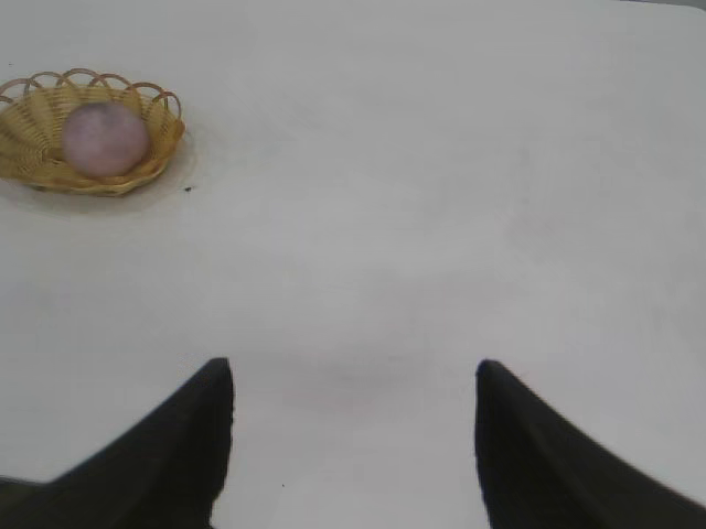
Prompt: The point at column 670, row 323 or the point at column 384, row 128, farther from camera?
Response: The point at column 384, row 128

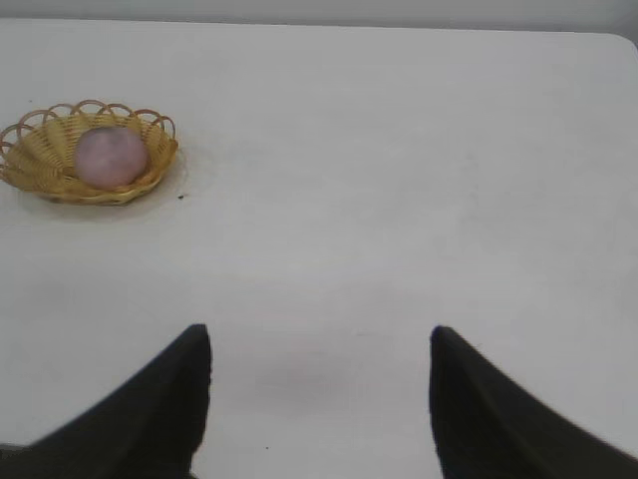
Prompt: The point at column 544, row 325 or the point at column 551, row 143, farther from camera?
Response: The point at column 551, row 143

